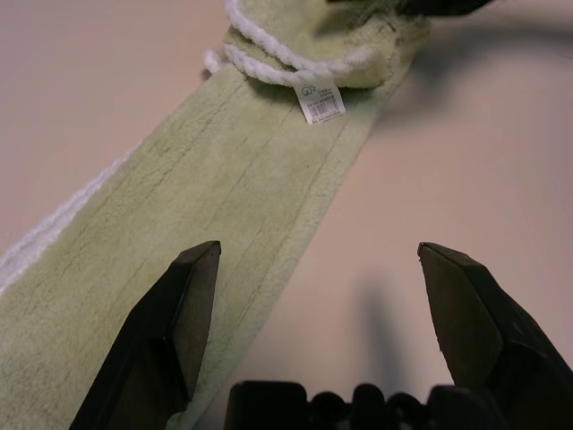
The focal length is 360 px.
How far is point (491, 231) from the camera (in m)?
0.172
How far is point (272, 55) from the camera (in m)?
0.219
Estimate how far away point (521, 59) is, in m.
0.259
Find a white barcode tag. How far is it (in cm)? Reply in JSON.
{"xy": [319, 98], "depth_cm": 21.4}
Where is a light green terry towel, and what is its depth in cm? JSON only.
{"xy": [235, 172], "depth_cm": 18.6}
